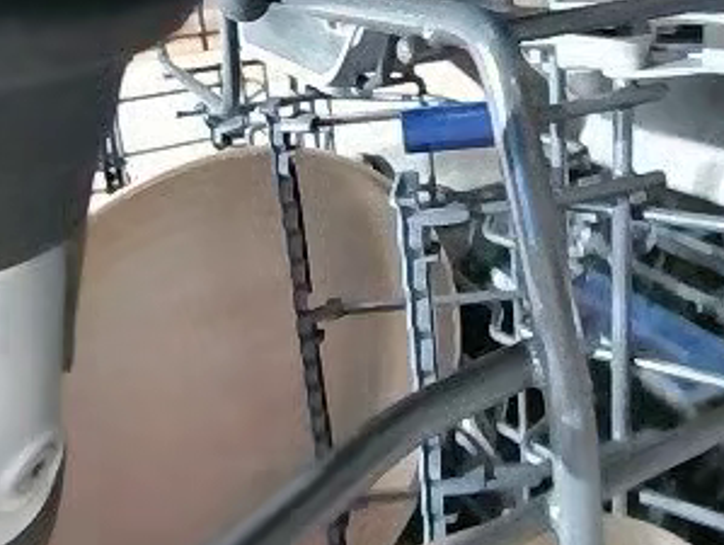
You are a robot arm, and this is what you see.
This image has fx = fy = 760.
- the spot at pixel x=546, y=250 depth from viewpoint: 5 inches
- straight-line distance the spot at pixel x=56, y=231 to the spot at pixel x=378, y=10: 4 inches
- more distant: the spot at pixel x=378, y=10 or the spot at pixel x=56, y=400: The spot at pixel x=378, y=10
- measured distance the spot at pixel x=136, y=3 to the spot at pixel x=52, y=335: 2 inches
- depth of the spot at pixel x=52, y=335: 4 inches
